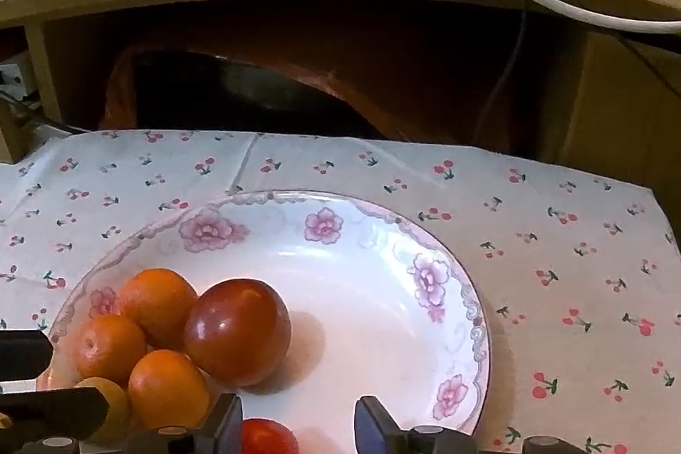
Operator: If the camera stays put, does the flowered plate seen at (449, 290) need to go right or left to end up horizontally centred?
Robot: Left.
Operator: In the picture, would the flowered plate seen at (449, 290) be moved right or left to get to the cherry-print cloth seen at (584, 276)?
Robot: Right.
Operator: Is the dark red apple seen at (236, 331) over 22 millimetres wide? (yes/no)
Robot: Yes.
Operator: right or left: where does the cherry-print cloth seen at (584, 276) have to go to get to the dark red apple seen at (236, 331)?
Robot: Left.
